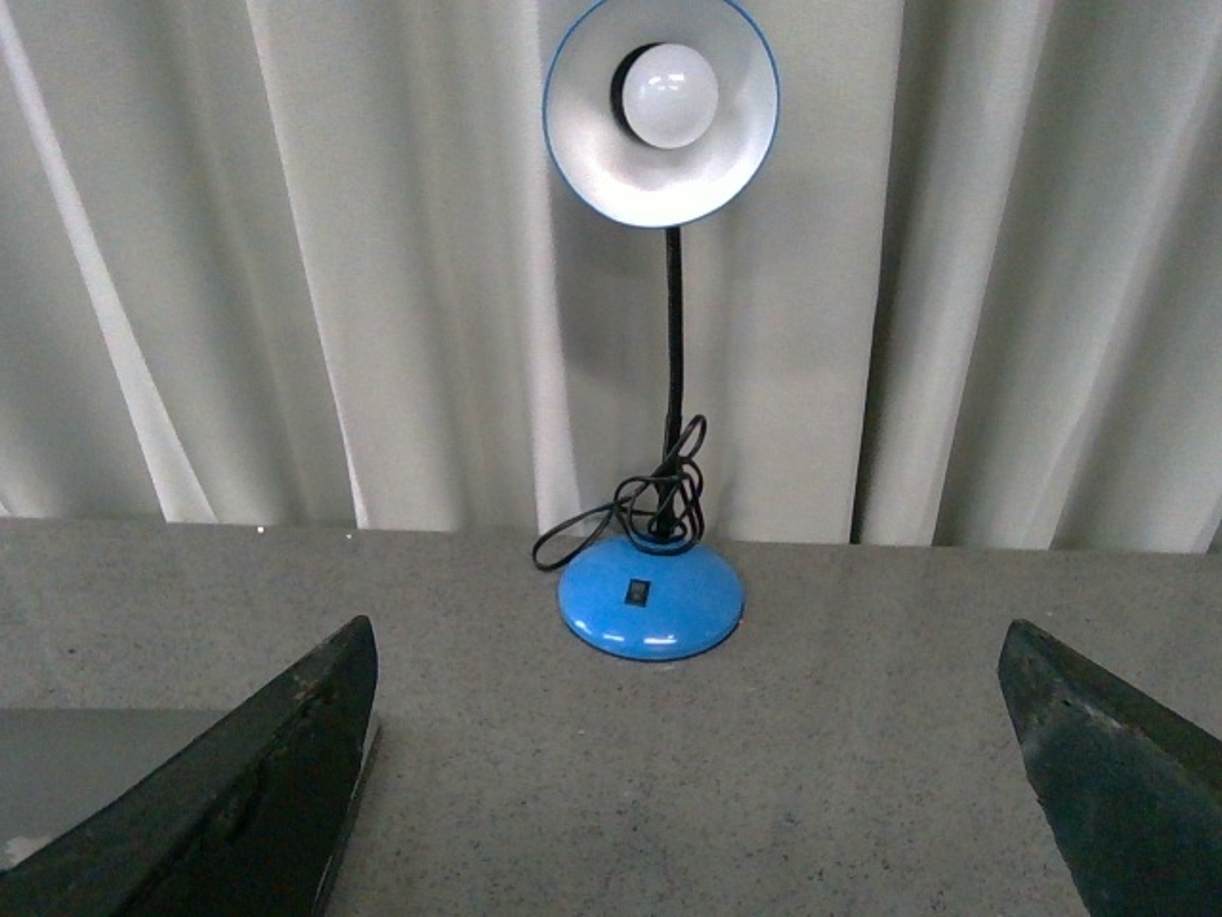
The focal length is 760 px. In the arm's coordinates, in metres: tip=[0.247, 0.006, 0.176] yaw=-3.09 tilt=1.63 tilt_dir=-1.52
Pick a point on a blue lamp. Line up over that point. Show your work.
Blue lamp: at (652, 597)
Spot straight below the gripper: below the picture
Gap right in the picture ~ 0.014 m
Gap up in the picture ~ 0.360 m
Picture right, in the arm's axes = (cos(yaw), sin(yaw)) = (cos(-3.09), sin(-3.09)) = (-0.999, -0.052)
Picture up, in the arm's axes = (-sin(yaw), cos(yaw)) = (0.052, -0.999)
Move = gap right * picture right + gap up * picture up = 0.014 * (-0.999, -0.052) + 0.360 * (0.052, -0.999) = (0.005, -0.360) m
New position = tip + move = (0.247, 0.006) + (0.005, -0.360) = (0.252, -0.354) m
Distance to move = sqrt(0.005**2 + (-0.360)**2) = 0.360 m
Lined up before the move (within 0.02 m)? 0.360 >= 0.02, so no
